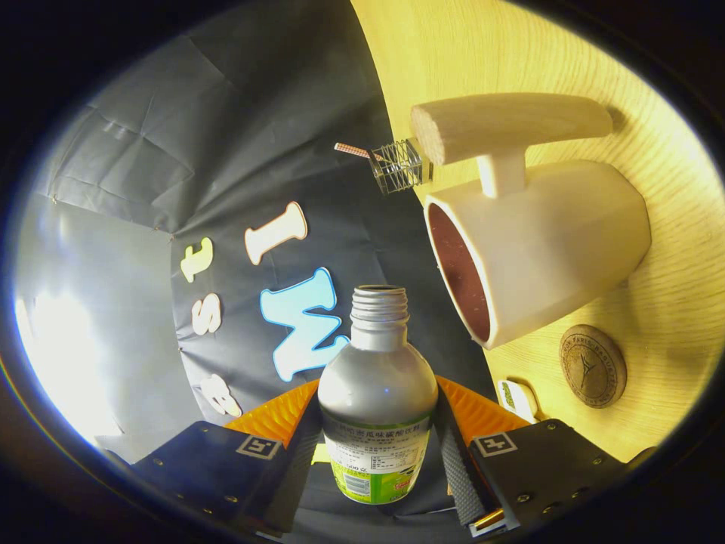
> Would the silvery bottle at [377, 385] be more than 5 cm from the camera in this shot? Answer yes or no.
yes
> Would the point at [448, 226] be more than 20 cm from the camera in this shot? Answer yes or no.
no
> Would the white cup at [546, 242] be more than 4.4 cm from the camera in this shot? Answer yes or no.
yes
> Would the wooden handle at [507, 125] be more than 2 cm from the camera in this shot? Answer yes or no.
yes
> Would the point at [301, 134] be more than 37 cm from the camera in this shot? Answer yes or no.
yes
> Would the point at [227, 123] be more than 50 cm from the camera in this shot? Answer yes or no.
yes
